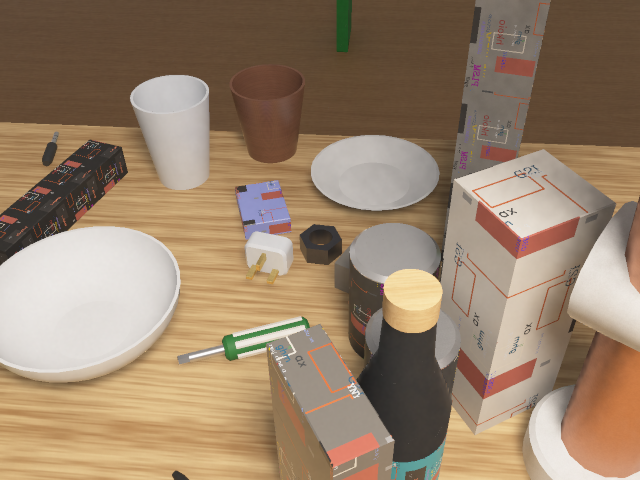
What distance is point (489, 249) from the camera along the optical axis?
443mm

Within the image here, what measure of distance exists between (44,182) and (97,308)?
184 mm

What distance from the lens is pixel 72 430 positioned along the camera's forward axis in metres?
0.558

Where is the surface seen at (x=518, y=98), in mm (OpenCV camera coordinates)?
(162, -116, 558)

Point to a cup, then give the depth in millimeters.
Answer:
(269,117), 782 millimeters

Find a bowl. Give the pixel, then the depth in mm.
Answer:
[85,303], 659 mm

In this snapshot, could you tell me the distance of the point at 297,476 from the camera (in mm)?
432

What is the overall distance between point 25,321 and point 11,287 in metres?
0.035

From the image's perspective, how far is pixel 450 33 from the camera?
2930 millimetres

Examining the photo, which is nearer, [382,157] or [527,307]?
[527,307]

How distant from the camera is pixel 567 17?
3.031 m

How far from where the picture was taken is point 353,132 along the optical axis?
7.740 ft

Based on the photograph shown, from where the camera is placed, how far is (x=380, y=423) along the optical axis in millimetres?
355

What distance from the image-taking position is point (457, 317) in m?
0.511

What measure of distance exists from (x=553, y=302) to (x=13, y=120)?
2.400 meters

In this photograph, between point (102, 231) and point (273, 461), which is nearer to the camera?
point (273, 461)

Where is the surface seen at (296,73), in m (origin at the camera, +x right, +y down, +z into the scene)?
(-0.028, -0.199, 0.816)

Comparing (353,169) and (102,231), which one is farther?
(353,169)

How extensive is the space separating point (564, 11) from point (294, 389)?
3.133 meters
